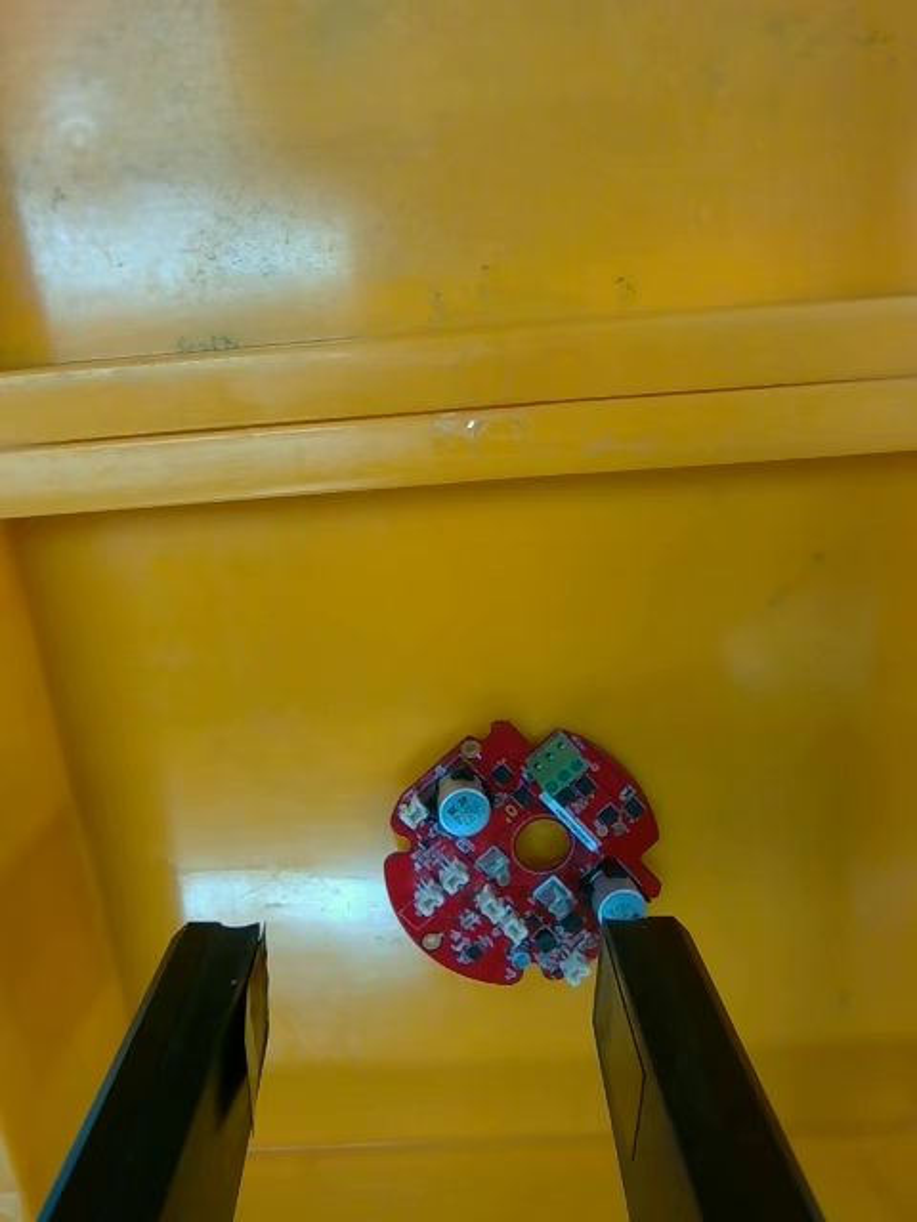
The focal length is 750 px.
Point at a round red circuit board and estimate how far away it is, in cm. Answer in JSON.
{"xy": [478, 905], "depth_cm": 24.8}
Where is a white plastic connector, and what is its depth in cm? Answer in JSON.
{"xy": [453, 875], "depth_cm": 24.0}
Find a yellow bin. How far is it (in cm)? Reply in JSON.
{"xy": [310, 409], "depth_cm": 15.8}
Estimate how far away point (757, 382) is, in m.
0.15
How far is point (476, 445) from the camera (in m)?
0.16
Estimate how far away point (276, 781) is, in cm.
25.5
